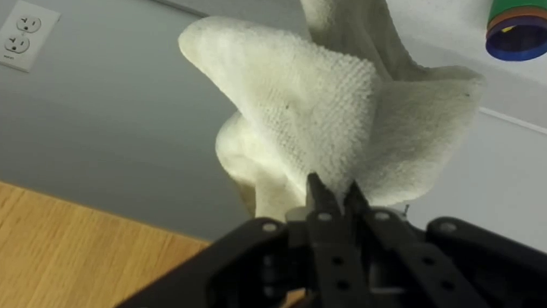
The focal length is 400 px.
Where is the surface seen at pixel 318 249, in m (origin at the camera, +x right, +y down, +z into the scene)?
(0.012, 0.025, 0.104)

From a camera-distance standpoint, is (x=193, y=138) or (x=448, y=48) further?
(x=448, y=48)

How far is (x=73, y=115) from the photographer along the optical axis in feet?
1.916

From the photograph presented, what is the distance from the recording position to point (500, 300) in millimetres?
109

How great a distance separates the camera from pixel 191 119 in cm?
62.3

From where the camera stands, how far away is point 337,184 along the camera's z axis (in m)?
0.154

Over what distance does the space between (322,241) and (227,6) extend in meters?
0.663

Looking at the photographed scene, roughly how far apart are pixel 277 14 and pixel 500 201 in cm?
50.3

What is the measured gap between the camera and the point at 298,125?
0.160 metres

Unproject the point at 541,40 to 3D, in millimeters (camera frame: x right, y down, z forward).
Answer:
(355, -150, 541)

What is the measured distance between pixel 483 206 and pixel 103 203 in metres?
0.605

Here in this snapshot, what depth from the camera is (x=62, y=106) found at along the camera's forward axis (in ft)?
1.917

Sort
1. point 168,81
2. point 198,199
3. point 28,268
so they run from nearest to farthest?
point 28,268 < point 198,199 < point 168,81

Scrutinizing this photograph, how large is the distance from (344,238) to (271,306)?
31 mm

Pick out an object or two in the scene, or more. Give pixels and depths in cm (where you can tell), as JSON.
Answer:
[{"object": "towel", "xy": [302, 94]}, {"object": "wall", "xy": [96, 115], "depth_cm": 59.2}]

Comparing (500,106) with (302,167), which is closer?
(302,167)

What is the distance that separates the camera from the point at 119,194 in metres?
0.564

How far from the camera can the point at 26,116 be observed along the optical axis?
0.568 metres
